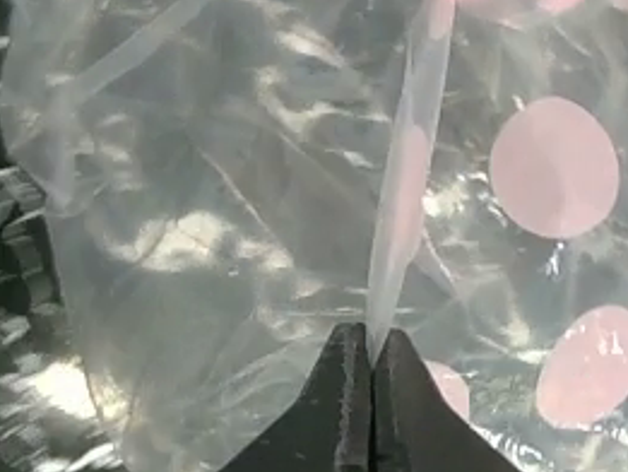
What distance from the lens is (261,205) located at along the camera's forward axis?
24.0 cm

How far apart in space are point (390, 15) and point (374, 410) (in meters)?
0.151

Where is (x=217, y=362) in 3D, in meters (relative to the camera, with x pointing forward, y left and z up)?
(0.243, 0.024, -0.032)

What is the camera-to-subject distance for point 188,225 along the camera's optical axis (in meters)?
0.238

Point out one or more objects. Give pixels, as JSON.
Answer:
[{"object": "zip-top bag", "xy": [395, 124]}]

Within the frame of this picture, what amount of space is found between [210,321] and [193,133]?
47 mm

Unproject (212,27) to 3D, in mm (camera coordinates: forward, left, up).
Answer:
(233, 24, 51)

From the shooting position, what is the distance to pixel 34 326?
0.231m

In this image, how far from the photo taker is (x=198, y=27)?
23.3 cm

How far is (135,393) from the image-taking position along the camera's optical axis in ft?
0.791

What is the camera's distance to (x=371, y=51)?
24.1 cm

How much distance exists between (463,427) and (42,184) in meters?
0.152

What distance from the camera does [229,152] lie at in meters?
0.238

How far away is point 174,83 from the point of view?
0.233m
